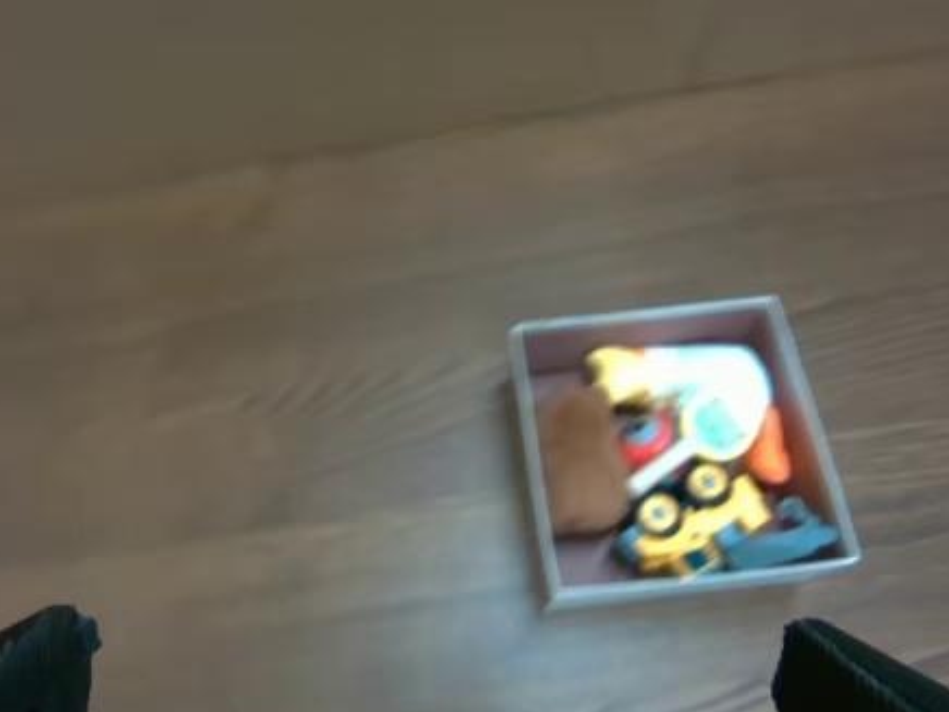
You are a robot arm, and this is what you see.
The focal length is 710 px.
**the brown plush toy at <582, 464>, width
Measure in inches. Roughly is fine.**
2 inches

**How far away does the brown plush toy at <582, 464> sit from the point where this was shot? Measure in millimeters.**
478 millimeters

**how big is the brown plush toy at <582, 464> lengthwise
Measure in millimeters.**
103 millimeters

